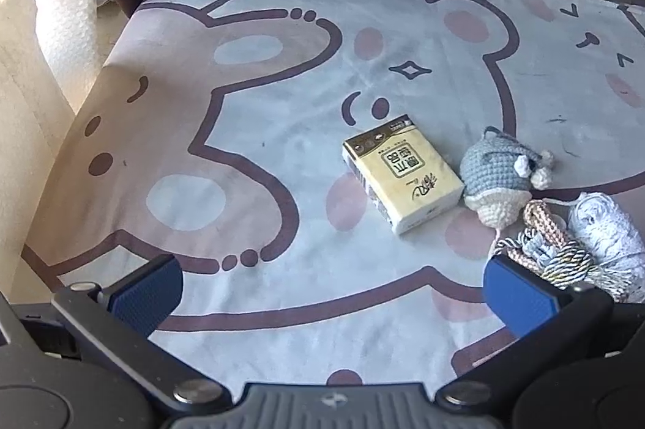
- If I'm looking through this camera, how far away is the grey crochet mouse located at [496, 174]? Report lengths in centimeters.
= 28.1
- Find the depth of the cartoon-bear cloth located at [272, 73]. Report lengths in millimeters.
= 404
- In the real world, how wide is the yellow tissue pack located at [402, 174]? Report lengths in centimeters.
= 5.7
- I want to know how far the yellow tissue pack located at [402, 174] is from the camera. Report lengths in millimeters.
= 302
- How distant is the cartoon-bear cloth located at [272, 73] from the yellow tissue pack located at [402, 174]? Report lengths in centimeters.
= 16.7
